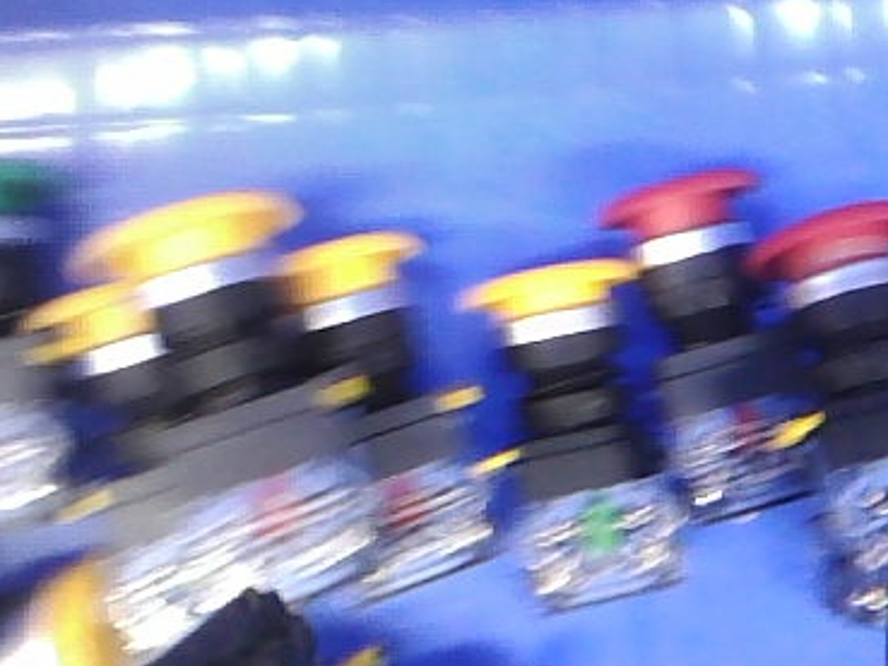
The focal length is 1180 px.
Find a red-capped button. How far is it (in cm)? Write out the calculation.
Pixel: (684, 203)
Endpoints: (600, 223), (757, 186)
Size in the image = sqrt((757 - 600)^2 + (223 - 186)^2) = 161 px
True size: about 3.7 cm
Distance from the camera = focal length * true size / size in the image = 1180 * 3.7 / 161 = 27.1 cm
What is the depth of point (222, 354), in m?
0.225
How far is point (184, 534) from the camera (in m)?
0.220
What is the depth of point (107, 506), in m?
0.246
